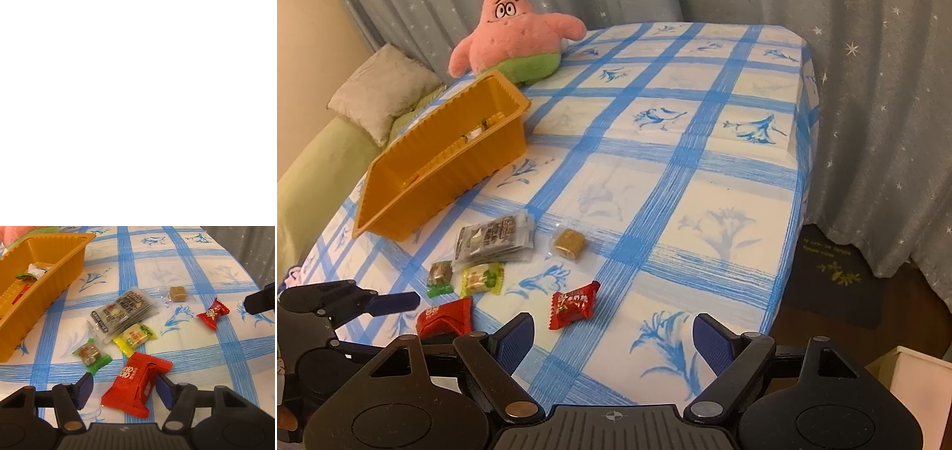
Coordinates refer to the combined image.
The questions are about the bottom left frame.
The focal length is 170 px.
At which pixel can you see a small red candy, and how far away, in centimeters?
(213, 313), 19.5 centimeters

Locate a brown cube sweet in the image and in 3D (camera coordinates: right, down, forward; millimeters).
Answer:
(178,294), at (56, -58, 223)

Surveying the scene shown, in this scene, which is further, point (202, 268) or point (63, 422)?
point (202, 268)

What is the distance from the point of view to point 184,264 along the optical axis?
0.281 metres

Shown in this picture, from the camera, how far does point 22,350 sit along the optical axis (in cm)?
20.5

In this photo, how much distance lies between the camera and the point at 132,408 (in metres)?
0.139

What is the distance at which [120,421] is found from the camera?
0.152 meters

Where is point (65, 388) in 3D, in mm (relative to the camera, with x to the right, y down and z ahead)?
(-41, 30, 90)

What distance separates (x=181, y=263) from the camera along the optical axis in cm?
28.3

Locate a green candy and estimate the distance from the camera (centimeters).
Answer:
(91, 353), 17.9 centimeters

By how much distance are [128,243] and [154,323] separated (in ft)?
0.738

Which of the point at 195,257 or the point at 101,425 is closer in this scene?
the point at 101,425

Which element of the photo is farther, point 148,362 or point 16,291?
point 16,291

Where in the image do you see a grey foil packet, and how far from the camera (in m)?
[123, 312], 0.200 m

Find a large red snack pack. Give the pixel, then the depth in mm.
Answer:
(136,383), 142 mm

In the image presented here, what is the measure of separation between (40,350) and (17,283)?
20.9 cm

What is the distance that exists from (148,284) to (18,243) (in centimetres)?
31.4

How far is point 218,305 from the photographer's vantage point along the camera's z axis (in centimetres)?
19.8

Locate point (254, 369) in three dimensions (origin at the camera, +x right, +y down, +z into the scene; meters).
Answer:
(0.139, 0.037, 0.167)

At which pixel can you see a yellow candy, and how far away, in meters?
(136, 337), 0.192 meters

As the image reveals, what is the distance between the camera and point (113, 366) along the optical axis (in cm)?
18.6

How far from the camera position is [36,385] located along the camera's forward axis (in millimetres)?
175

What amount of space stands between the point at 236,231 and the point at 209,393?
3.147ft
